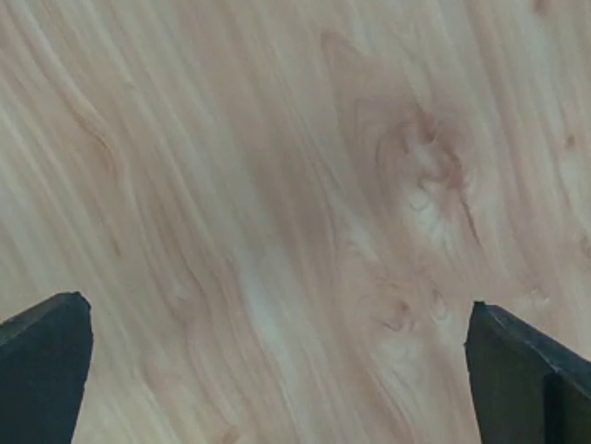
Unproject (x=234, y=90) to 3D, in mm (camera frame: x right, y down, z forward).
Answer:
(-19, -42, 232)

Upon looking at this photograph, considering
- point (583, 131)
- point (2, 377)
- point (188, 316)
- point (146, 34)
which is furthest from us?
point (583, 131)

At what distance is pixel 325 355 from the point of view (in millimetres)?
266

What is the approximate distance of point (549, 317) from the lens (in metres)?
0.293

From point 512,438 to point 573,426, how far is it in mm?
28

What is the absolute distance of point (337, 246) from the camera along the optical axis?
257 millimetres

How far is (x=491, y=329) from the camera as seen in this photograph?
126mm

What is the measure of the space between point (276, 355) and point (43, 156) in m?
0.105

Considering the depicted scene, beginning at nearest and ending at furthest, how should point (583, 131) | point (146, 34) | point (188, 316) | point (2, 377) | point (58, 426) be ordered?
point (2, 377) → point (58, 426) → point (146, 34) → point (188, 316) → point (583, 131)

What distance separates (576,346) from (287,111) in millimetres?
162

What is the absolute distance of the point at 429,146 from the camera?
25.8 cm

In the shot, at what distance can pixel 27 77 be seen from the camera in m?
0.213

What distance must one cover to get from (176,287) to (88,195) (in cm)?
4.2

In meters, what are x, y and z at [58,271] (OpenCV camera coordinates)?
(-0.075, 0.016, 0.229)

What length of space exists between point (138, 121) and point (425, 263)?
0.116m

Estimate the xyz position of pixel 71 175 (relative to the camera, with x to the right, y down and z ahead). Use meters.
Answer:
(-0.068, -0.014, 0.224)

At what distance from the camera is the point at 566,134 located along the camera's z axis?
0.899ft

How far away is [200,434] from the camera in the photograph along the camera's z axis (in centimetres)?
25.9

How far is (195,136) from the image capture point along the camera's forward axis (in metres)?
0.232

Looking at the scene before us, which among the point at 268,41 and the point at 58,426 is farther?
the point at 268,41

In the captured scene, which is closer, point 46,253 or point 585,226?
point 46,253

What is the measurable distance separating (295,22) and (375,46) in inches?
1.13

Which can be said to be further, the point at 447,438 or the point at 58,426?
the point at 447,438
